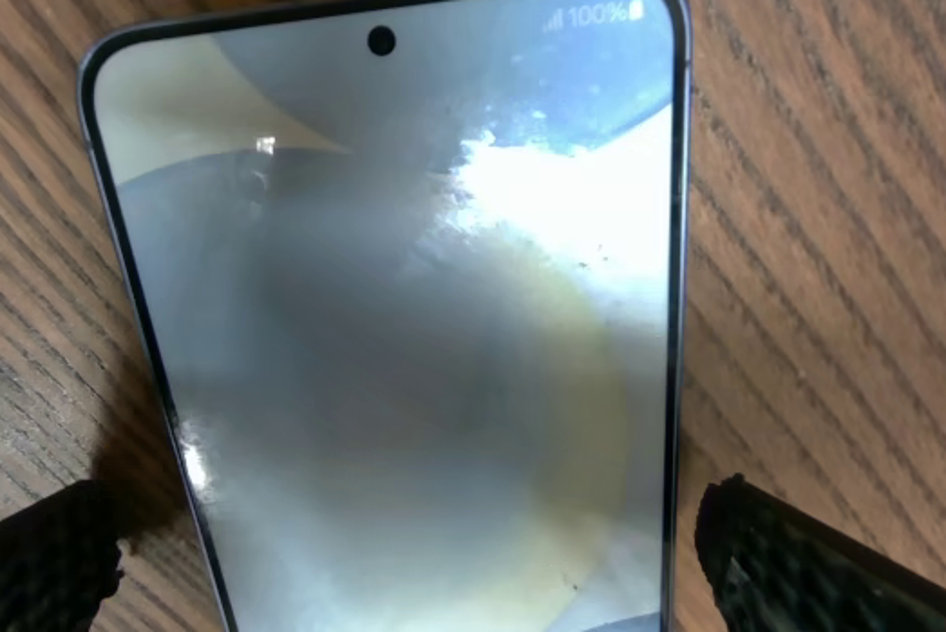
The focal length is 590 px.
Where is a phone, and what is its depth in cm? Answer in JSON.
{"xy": [391, 162], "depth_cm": 8.1}
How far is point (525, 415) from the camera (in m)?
0.095
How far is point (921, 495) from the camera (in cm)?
10.8
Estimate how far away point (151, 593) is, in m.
0.102
